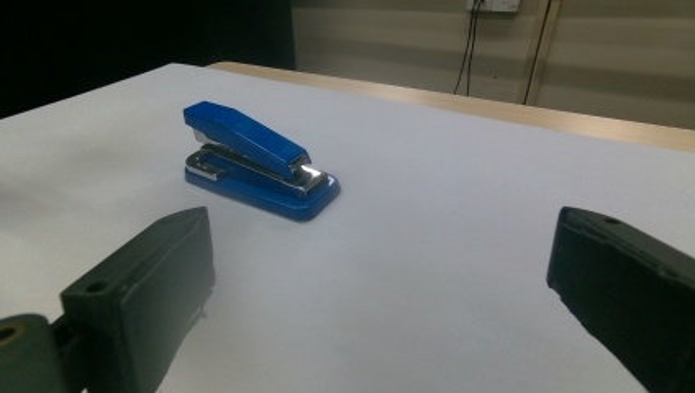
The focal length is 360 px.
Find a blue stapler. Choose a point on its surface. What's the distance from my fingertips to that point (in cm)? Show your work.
Where the fingertips would meet: at (375, 216), depth ≈ 11.2 cm
Blue stapler: at (249, 164), depth ≈ 26.9 cm
Forward = object depth - fingertip depth = 26.9 - 11.2 = 15.7 cm
Right of the fingertips ≈ -8.2 cm
Down from the fingertips ≈ -3.0 cm
Distance = √(forward² + right² + down²) = √(15.7² + (-8.2)² + (-3.0)²) = 18.0 cm
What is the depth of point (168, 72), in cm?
56.6
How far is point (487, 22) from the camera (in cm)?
126.4
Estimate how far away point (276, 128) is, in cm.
37.2
